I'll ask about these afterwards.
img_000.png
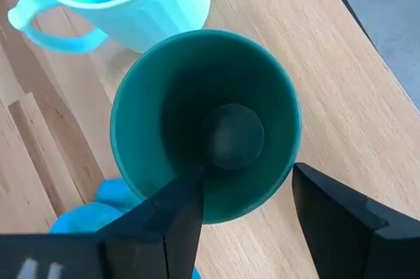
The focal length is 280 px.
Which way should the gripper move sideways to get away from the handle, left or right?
right
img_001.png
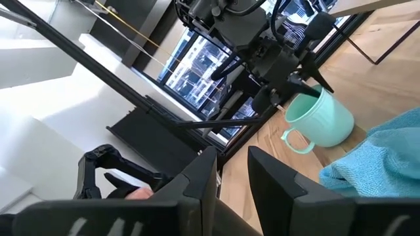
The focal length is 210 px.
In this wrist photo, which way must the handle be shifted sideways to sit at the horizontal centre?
left
